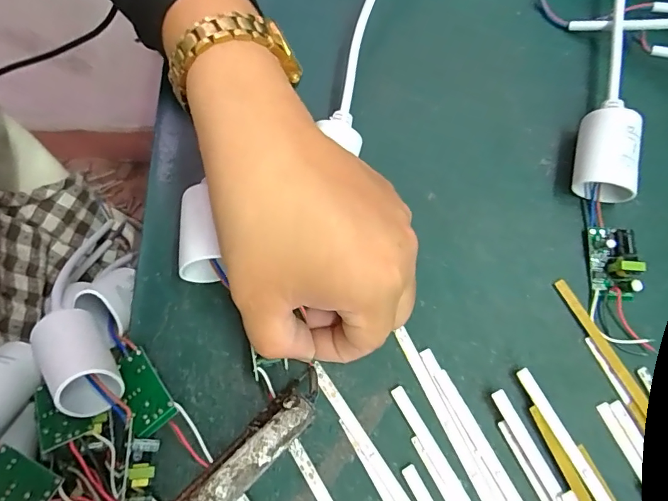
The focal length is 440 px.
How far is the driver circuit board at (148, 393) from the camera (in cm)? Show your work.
Edges: (130, 351), (151, 436)
True size ~ 4.1 cm
Size in pixels = sqrt((151 - 130)**2 + (436 - 351)**2) = 88 px
Depth = focal length * true size / size in pixels = 440 * 4.1 / 88 = 20.5 cm
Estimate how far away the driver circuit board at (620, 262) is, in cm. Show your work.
Edges: (624, 229), (624, 298)
True size ~ 3.5 cm
Size in pixels = 298 - 229 = 69 px
Depth = focal length * true size / size in pixels = 440 * 3.5 / 69 = 22.3 cm
